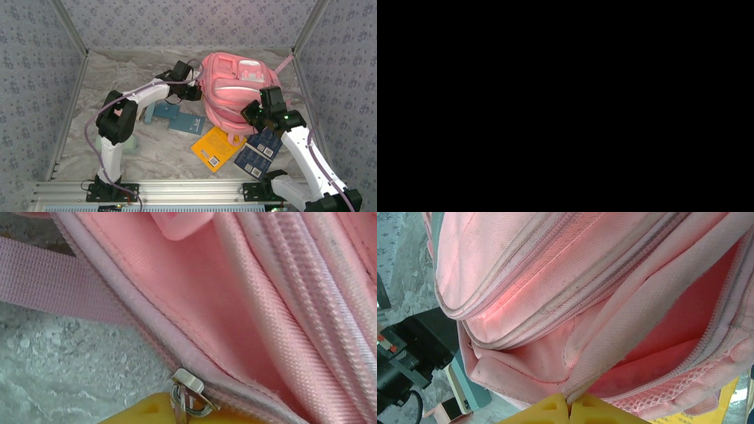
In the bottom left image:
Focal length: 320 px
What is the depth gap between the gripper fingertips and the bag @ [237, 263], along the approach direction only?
About 0.6 centimeters.
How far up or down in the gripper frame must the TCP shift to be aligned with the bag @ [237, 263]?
4.5 centimeters up.
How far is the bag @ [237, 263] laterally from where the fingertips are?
1.4 centimeters to the right.
